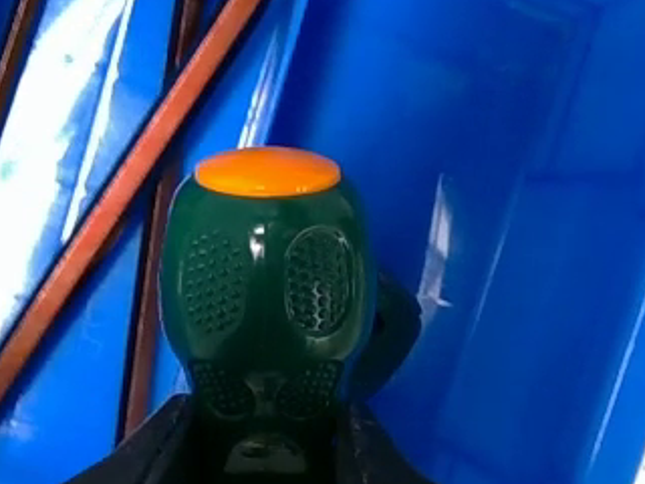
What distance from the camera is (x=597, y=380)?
0.556ft

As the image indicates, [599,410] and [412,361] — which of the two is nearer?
[599,410]

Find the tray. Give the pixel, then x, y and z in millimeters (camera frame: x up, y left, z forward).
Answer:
(635, 142), at (23, -72, 188)

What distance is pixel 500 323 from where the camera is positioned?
0.725ft

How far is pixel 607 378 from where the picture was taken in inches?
6.56

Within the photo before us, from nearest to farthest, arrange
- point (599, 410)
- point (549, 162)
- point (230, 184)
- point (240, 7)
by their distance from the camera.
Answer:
point (230, 184)
point (599, 410)
point (240, 7)
point (549, 162)

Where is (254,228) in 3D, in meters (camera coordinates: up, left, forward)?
(0.002, 0.010, 0.123)

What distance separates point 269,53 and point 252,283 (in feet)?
0.38

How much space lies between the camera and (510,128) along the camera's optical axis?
23.5 cm

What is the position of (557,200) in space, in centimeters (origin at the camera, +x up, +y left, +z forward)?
(1.1, -6.2, 21.5)

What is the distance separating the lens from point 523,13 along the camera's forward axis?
0.23m

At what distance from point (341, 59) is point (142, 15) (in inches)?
2.19

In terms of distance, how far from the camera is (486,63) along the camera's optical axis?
0.23m

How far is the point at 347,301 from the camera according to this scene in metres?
0.13

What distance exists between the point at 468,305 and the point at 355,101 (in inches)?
2.65

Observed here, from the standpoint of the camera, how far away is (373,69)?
0.751 ft

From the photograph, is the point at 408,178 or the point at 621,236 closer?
the point at 621,236

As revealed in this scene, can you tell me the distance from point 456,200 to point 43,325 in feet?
0.40
